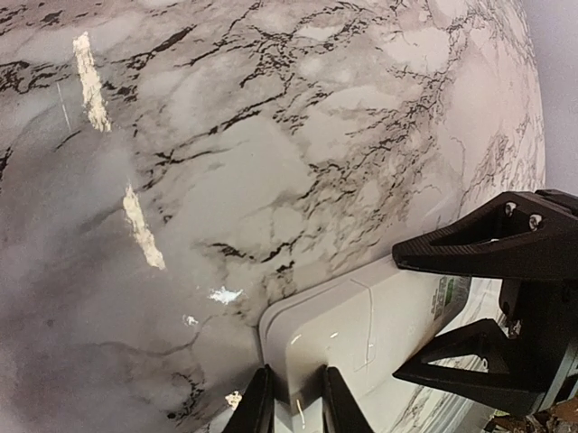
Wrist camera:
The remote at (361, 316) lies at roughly 99 mm from the camera.
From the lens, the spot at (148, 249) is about 70 mm away.
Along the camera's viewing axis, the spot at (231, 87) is 77 mm out.
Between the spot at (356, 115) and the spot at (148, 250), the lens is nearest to the spot at (148, 250).
